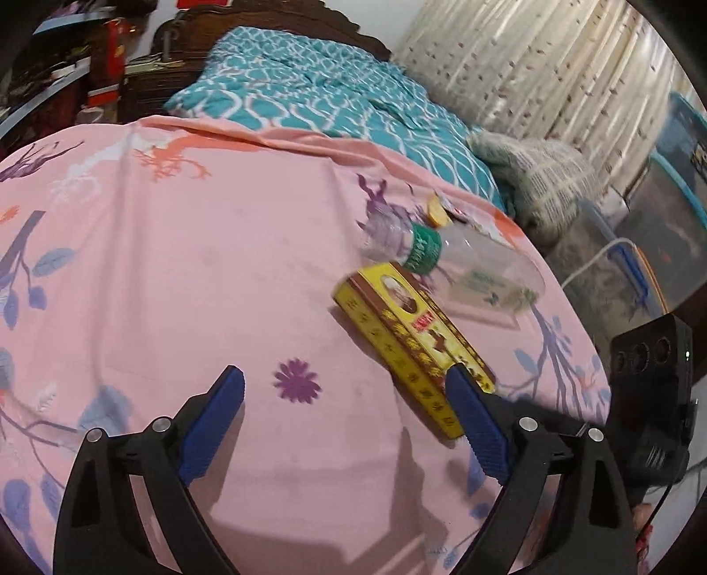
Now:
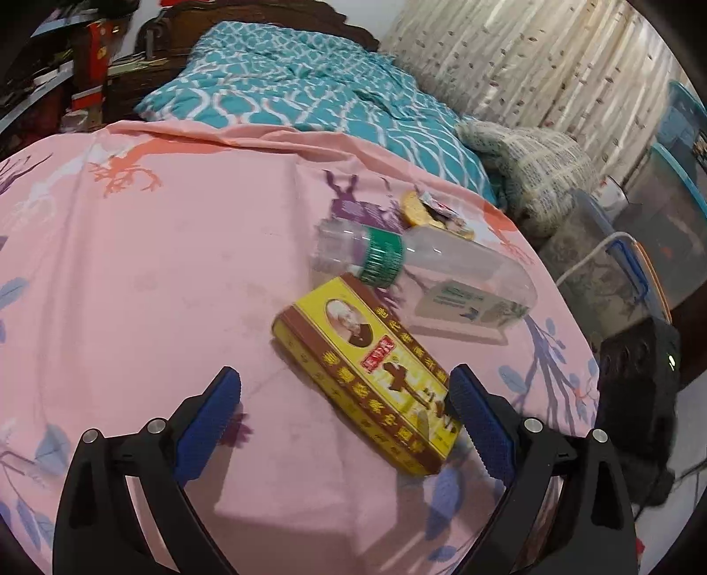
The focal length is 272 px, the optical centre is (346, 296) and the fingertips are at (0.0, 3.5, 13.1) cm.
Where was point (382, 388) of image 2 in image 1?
[428, 346]
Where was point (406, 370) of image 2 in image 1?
[445, 339]
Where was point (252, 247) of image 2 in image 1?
[306, 234]
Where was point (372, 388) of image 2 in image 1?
[421, 344]
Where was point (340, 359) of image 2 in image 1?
[395, 317]
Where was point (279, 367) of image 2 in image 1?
[339, 332]
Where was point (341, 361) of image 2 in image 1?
[396, 319]
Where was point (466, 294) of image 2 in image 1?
[490, 280]
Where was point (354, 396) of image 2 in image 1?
[407, 348]
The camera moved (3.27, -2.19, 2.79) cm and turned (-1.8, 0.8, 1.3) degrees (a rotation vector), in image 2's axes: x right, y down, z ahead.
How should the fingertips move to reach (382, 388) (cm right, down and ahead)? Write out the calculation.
Match in image 1: (428, 346)
Lens distortion: small
With the camera's turn undone = (428, 346) rotated by (1.8, -0.8, -1.3) degrees = (424, 335)
Disparity in y = 335 - 388 = -53 px
Pixels from centre = 335 - 296 = 39 px
Depth = (focal length × move down - pixels from centre × move ahead) / disparity = (272 × (-2.19) - 39 × 2.79) / (-53) = (-595.68 - 108.81) / (-53) = -704.49 / (-53) = 13.3 cm
Right of the camera ≈ 1.8 cm
Down from the camera ≈ 4.7 cm
From the fingertips = (right, down, depth) - fingertips = (1.8, 4.7, 13.3) - (0.0, 3.5, 13.1) = (1.8, 1.2, 0.2) cm
Would closing now pinch that exact spot? maybe
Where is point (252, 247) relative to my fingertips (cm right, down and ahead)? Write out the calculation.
Match in image 1: (306, 234)
Lens distortion: too large to triangulate
Depth by eye ≈ 19.7 cm
Right of the camera ≈ -7.2 cm
Down from the camera ≈ -3.8 cm
From the fingertips = (right, down, depth) - fingertips = (-7.2, -3.8, 19.7) - (0.0, 3.5, 13.1) = (-7.2, -7.3, 6.6) cm
Would closing now pinch that exact spot? no
